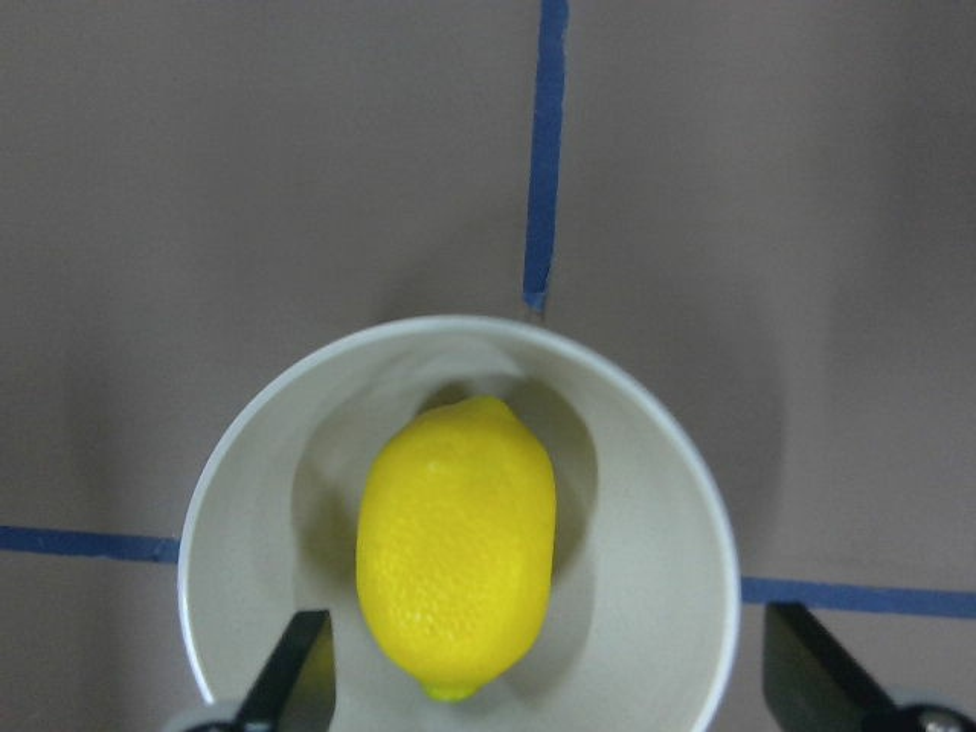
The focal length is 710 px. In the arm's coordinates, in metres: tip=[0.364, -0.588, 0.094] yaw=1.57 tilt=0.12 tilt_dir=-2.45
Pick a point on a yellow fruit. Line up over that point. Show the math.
Yellow fruit: pixel (455, 534)
Spot straight below the gripper: (544, 556)
Gap right in the image ≈ -0.025 m
Gap up in the image ≈ 0.009 m
Image right, in the arm's axes = (cos(yaw), sin(yaw)) = (cos(1.57), sin(1.57)) = (0.001, 1.000)
Image up, in the arm's axes = (-sin(yaw), cos(yaw)) = (-1.000, 0.001)
Move = gap right · image right + gap up · image up = -0.025 · (0.001, 1.000) + 0.009 · (-1.000, 0.001) = (-0.009, -0.025) m
Goal = tip + move = (0.364, -0.588) + (-0.009, -0.025) = (0.355, -0.613) m
Distance to move = √((-0.009)² + (-0.025)²) = 0.027 m
Lined up before the move (within 0.02 m)? 0.027 ≥ 0.02, so no
